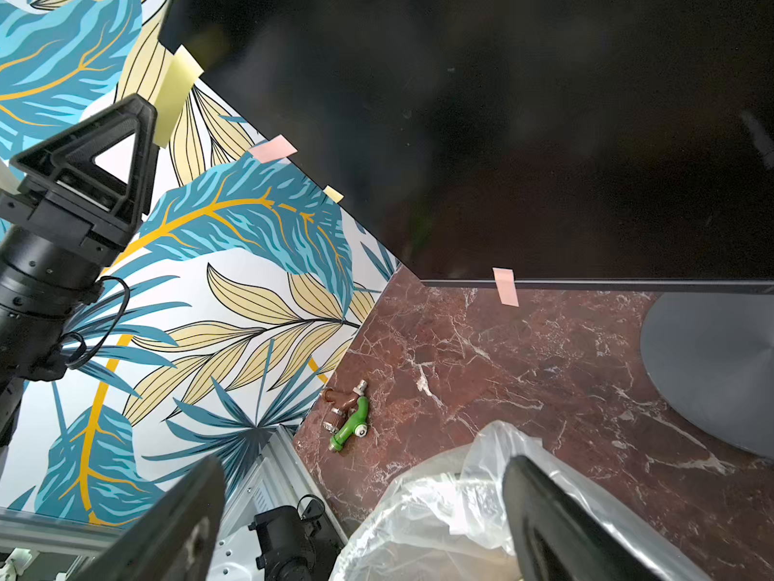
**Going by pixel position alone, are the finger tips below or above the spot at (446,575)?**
Above

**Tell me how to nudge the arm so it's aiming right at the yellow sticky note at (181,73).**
14 centimetres left and 11 centimetres up

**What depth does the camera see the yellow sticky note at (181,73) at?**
25 centimetres

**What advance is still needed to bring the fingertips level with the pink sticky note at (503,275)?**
25 centimetres

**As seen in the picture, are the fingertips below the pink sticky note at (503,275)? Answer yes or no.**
Yes

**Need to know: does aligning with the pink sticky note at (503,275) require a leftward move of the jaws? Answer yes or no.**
No

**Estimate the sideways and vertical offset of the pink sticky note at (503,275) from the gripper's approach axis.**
15 centimetres right and 6 centimetres down

